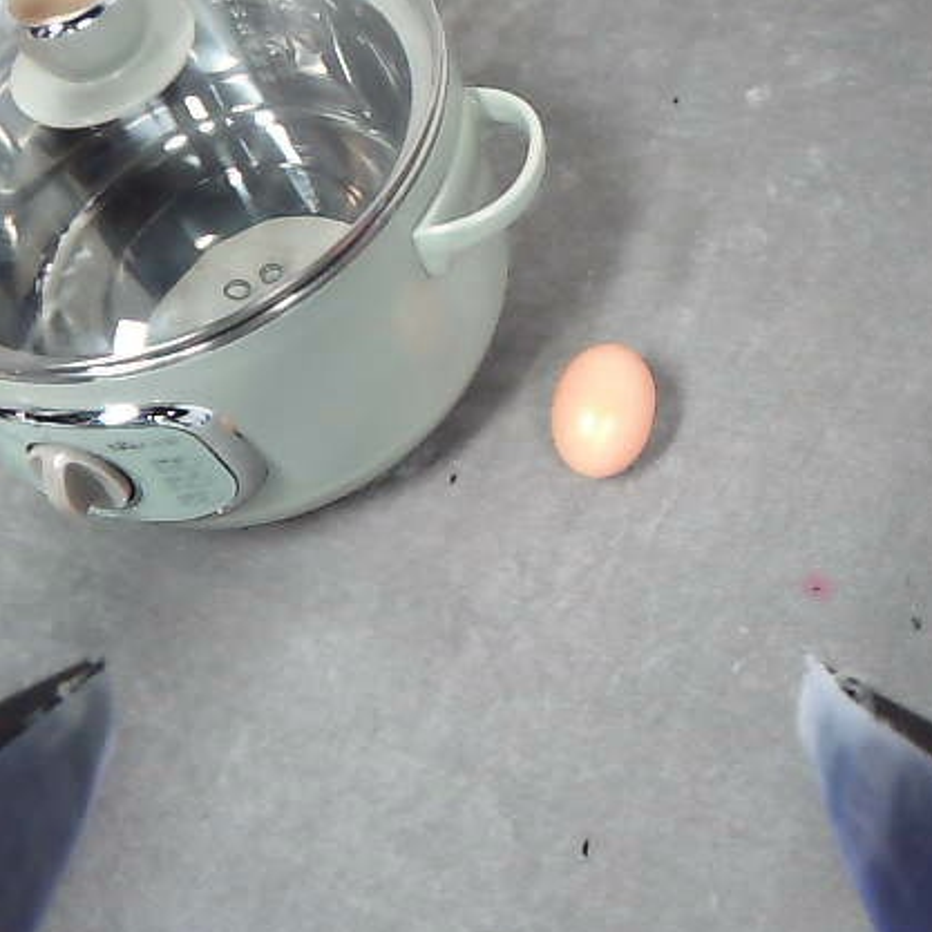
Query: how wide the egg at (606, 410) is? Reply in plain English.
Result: The width of the egg at (606, 410) is 4.3 centimetres.
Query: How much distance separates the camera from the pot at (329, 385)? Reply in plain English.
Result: From where the picture was taken, the pot at (329, 385) is about 36.4 centimetres away.
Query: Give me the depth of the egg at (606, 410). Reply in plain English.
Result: The egg at (606, 410) is at a depth of 40.4 centimetres.
